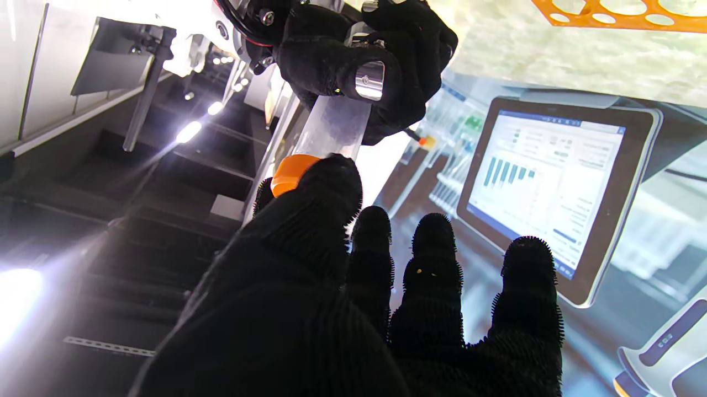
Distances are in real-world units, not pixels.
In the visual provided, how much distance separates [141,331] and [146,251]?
1.10 meters

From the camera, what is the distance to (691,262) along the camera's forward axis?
44.1 centimetres

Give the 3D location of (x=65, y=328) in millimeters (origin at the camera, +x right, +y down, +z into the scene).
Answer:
(-2214, 1019, 2308)

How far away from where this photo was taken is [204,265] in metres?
3.75

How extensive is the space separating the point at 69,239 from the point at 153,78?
304.7 centimetres

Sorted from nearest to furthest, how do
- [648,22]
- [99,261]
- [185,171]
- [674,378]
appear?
1. [648,22]
2. [674,378]
3. [99,261]
4. [185,171]

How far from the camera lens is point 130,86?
3.850ft

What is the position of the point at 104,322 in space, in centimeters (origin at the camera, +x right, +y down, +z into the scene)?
(-206.0, 104.5, 249.6)

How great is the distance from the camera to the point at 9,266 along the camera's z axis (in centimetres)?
253.2

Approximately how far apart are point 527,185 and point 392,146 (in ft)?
1.71

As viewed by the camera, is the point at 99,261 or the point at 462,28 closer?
the point at 462,28

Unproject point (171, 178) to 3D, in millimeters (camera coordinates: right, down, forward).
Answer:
(-2774, -299, 4666)

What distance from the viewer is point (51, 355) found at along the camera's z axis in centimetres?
210.4

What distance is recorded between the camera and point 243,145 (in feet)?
16.51

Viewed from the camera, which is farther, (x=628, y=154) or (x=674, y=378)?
(x=628, y=154)

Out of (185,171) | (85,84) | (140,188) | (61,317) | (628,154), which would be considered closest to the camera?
(628,154)

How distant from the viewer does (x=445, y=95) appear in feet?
3.34

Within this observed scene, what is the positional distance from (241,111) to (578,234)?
5522 mm

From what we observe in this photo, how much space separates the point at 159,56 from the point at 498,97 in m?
1.16

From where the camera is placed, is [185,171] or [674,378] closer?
[674,378]

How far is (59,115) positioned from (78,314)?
8.038ft

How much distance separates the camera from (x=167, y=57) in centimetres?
109.3

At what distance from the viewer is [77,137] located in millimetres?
3815
